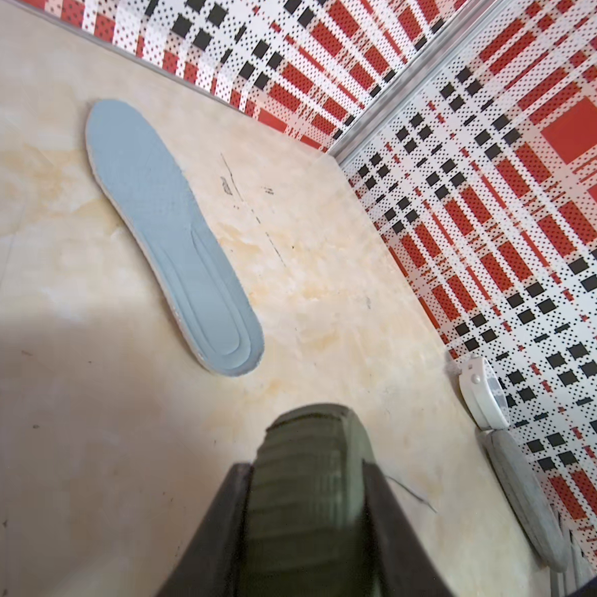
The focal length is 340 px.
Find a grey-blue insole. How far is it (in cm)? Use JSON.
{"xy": [136, 170], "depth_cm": 26.8}
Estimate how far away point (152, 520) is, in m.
0.17
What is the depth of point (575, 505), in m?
0.57
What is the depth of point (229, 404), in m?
0.23
